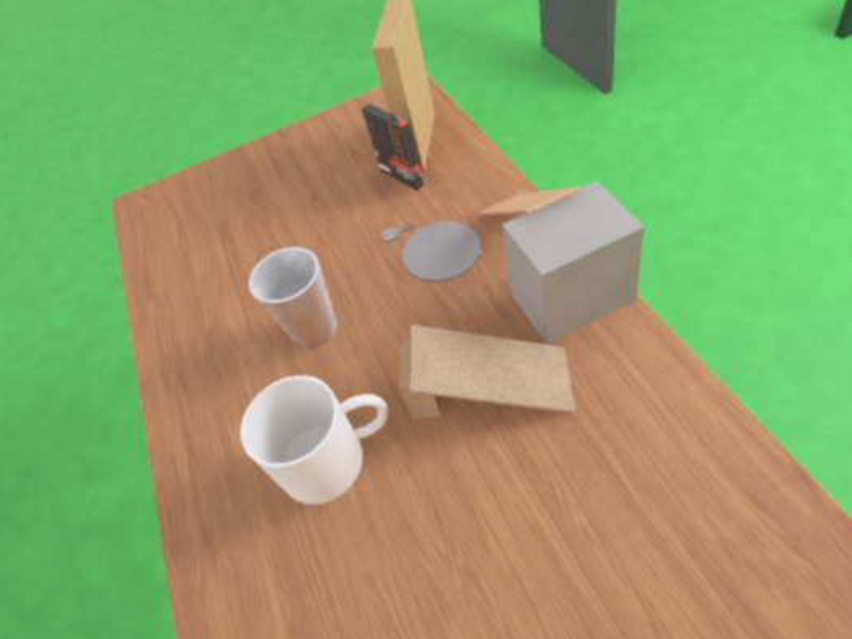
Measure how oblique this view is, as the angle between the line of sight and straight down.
38 degrees

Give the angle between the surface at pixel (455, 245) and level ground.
0 degrees

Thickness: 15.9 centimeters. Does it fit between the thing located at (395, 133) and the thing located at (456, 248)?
No

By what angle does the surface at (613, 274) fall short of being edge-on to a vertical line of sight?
0 degrees

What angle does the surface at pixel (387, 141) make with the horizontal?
90 degrees

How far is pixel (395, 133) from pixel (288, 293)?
25.6 centimeters

